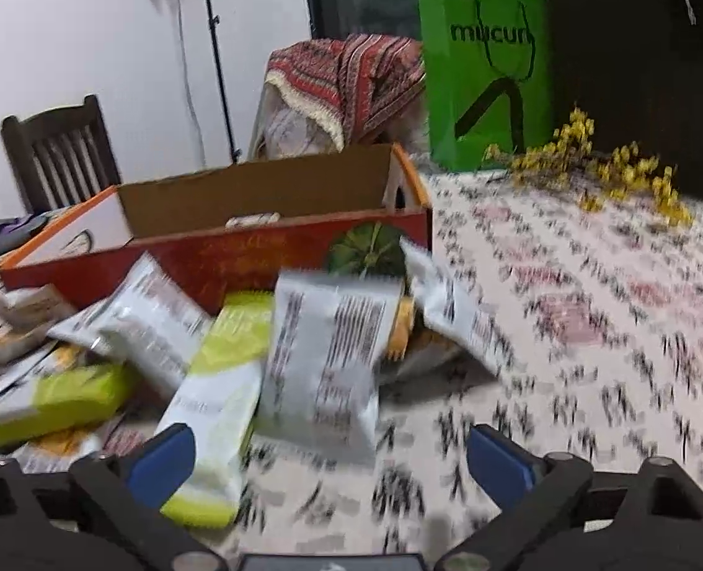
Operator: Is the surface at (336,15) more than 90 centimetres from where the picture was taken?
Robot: Yes.
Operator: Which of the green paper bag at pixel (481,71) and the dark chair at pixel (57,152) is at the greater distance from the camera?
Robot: dark chair
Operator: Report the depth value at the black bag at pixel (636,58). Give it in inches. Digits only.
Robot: 18.6
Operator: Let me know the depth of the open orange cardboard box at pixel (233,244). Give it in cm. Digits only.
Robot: 27.7
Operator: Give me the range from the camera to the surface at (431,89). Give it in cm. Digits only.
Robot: 63.8
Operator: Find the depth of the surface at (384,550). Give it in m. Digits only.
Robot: 0.152
